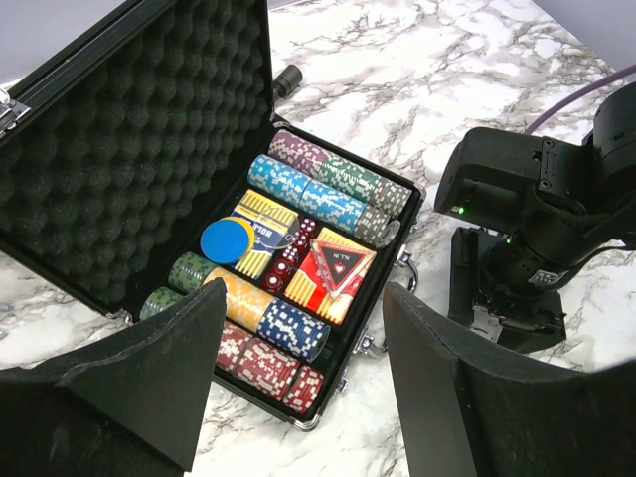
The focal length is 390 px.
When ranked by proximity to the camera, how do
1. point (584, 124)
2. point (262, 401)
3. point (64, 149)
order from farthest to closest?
point (584, 124)
point (262, 401)
point (64, 149)

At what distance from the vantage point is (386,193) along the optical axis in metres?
0.44

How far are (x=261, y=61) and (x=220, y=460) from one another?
0.40 meters

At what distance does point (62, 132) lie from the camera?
0.776ft

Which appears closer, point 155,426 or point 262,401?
point 155,426

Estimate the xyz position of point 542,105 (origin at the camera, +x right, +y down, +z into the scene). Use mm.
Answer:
(340, -211, 592)

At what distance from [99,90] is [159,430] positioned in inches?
9.31

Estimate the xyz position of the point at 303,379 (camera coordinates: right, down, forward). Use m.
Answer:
(-0.015, 0.121, 0.346)

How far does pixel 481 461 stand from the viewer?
66mm

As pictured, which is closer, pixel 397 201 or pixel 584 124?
pixel 397 201

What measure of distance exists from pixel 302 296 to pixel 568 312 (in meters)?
0.31

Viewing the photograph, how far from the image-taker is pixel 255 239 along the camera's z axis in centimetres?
42.0

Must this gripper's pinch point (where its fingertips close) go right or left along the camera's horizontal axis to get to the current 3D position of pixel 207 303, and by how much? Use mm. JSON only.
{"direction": "left", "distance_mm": 31}

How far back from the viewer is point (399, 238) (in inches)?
16.92

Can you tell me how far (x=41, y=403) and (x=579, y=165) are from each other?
0.30 m

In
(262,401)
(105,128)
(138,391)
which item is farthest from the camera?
(262,401)

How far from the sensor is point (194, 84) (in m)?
0.34

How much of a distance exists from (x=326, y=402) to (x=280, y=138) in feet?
0.97

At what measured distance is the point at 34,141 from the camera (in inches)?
8.68

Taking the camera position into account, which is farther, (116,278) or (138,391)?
(116,278)

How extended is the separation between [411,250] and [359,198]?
90mm

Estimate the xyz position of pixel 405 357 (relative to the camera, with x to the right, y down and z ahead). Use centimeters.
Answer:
(2.4, 3.3, 11.1)

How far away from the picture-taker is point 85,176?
272mm

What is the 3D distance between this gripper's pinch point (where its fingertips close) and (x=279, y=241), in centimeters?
27.5

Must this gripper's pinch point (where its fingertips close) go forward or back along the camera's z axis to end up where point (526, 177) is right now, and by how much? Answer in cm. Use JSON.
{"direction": "forward", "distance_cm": 10.7}

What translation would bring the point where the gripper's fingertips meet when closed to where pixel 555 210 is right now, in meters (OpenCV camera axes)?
(0.160, -0.040, 0.104)

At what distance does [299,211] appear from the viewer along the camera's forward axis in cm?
44.7
